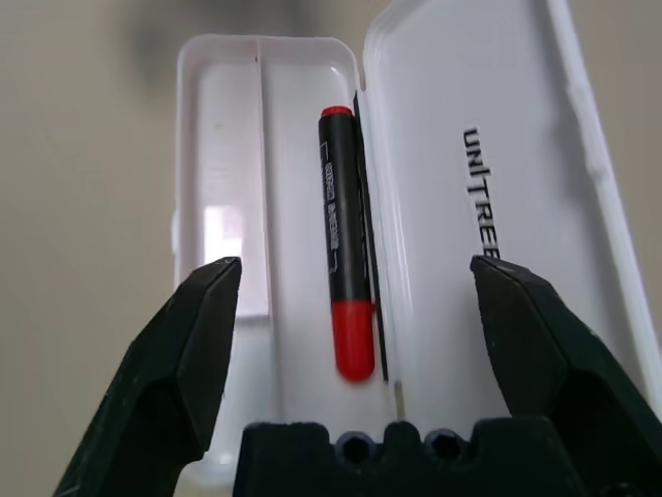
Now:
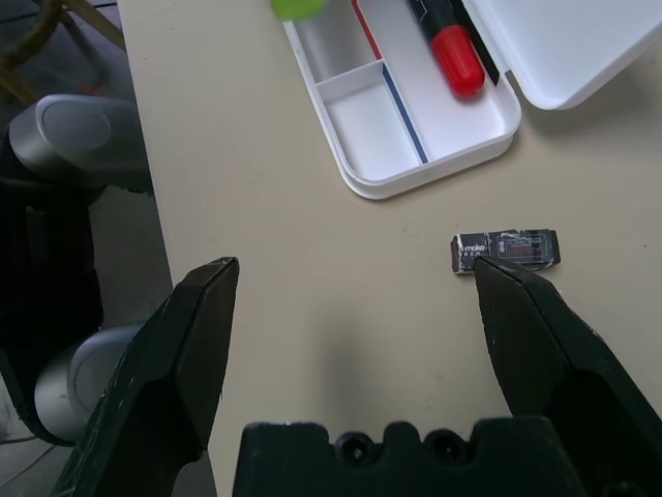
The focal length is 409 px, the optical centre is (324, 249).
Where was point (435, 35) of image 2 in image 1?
[339, 302]
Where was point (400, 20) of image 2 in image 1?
[312, 254]
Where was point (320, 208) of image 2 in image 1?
hidden
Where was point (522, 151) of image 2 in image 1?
hidden
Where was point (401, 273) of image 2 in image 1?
out of view
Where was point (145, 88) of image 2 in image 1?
out of view
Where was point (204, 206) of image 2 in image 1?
out of view
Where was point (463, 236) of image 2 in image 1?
out of view
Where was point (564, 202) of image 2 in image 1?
out of view
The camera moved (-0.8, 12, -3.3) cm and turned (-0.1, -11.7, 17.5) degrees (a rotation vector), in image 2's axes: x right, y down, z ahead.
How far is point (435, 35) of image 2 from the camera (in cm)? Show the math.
Match in image 1: (339, 302)
Lens distortion: small
Corrected for the turn = (339, 302) rotated by (0.1, 11.7, -17.5) degrees = (439, 283)
Parallax in y = 283 - 35 = 248 px
Pixels from centre = 283 - 249 = 34 px
Depth = (focal length * move down - pixels from centre * move ahead) / parallax = (409 * 12 - 34 * (-3.3)) / 248 = (4908 - (-112.2)) / 248 = 5020.2 / 248 = 20.2 cm
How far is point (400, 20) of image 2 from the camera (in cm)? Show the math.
Match in image 1: (312, 254)
Lens distortion: small
Corrected for the turn = (312, 254) rotated by (0.1, 11.7, -17.5) degrees = (397, 244)
Parallax in y = 244 - 20 = 224 px
Pixels from centre = 244 - 249 = -5 px
Depth = (focal length * move down - pixels from centre * move ahead) / parallax = (409 * 12 - (-5) * (-3.3)) / 224 = (4908 - 16.5) / 224 = 4891.5 / 224 = 21.8 cm
